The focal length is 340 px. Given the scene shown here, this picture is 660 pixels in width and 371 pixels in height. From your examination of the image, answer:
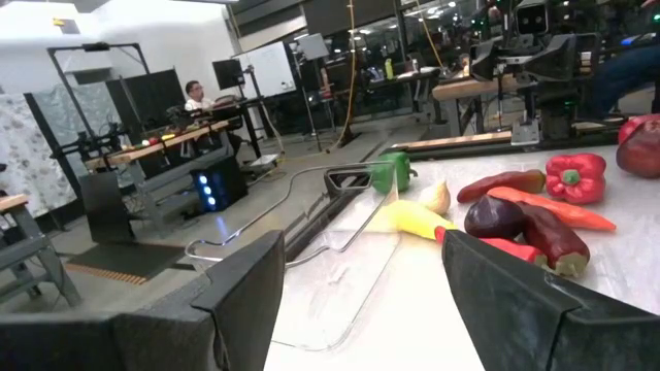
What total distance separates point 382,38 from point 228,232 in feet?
9.486

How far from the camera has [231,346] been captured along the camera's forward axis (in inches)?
2.58

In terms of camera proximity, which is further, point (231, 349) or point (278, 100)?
point (278, 100)

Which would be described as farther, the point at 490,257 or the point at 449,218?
the point at 449,218

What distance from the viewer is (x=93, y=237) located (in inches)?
124.84

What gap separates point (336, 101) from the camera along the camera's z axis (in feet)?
14.380

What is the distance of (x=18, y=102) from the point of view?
121.98 inches

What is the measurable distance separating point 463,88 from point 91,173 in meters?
3.081

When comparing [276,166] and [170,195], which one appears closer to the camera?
[170,195]

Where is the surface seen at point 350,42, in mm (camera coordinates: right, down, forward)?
(203, -1769, 4037)

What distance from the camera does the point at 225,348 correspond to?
0.207ft

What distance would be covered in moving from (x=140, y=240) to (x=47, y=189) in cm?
111.8

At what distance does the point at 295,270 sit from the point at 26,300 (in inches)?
118.08

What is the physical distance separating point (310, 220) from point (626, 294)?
408 mm

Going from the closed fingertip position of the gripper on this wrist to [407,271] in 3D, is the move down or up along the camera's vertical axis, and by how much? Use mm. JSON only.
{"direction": "down", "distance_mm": 81}

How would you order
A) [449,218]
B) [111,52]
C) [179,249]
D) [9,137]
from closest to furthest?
1. [449,218]
2. [179,249]
3. [9,137]
4. [111,52]

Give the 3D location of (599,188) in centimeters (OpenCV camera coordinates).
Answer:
(34.0, -0.1, 42.2)

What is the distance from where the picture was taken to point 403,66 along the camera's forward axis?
3.861 m

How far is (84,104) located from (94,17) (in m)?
1.050

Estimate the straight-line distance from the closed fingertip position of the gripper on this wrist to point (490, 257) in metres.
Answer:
0.040

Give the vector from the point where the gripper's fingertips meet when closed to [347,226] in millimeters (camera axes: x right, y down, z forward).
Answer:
(13, 43, 446)

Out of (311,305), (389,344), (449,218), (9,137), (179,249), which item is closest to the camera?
(389,344)

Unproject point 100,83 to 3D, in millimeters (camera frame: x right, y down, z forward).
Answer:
(-2343, -1054, 3327)

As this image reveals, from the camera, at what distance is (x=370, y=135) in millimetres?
4610

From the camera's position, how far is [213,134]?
3612mm

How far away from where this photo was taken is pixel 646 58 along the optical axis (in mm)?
1654

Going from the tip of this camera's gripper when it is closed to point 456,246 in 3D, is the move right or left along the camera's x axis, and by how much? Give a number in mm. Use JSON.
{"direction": "right", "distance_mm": 25}
